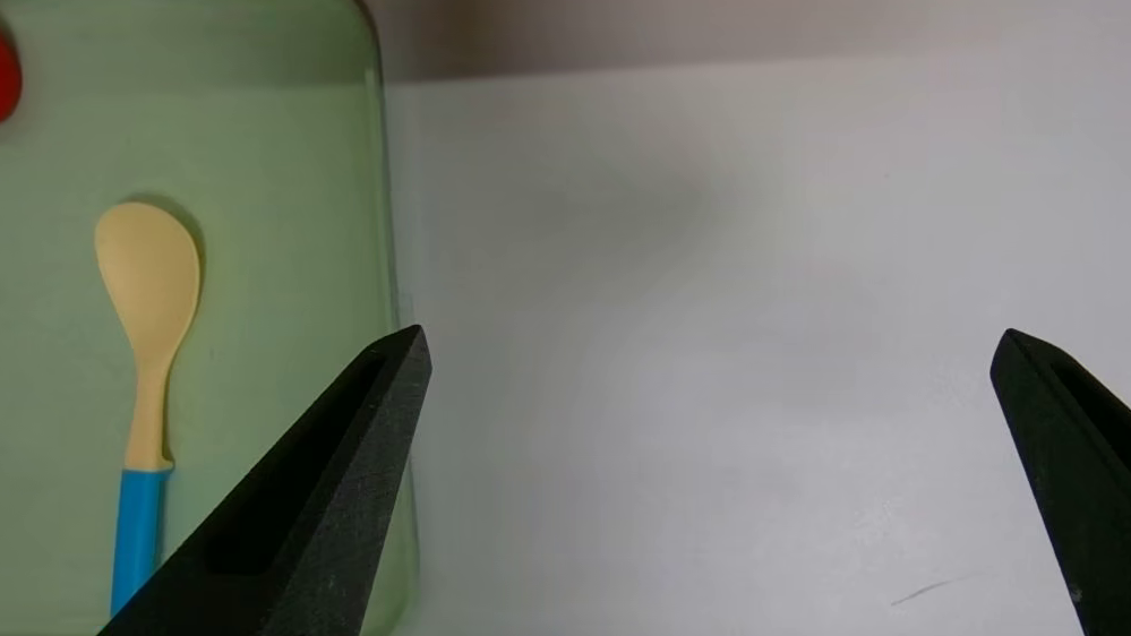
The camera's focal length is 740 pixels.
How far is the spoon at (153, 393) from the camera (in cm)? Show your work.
Physical size: about 13.1 cm
Edge pixels: (145, 204), (159, 535)
Size in the image = sqrt((159 - 145)^2 + (535 - 204)^2) = 331 px
Distance from the camera = focal length * physical size / size in the image = 740 * 13.1 / 331 = 29.3 cm
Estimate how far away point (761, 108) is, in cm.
27.2
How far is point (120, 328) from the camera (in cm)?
29.3
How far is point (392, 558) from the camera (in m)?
0.298
